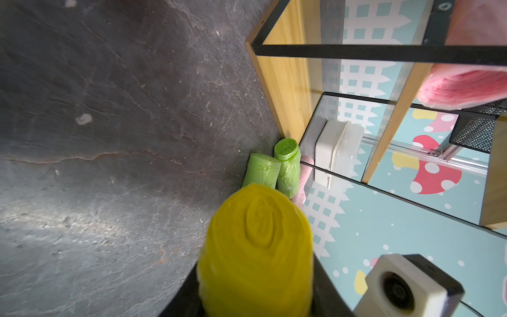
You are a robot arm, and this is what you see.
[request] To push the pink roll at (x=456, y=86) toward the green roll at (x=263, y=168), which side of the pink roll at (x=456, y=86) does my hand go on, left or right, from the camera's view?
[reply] right
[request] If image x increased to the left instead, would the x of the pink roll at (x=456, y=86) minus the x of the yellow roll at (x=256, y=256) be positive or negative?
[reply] negative
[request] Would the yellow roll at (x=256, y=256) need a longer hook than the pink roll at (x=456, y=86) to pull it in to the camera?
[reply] no
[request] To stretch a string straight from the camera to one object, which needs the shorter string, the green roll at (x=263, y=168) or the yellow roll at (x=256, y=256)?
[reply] the yellow roll
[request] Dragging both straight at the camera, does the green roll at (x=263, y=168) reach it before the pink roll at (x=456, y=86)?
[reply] no
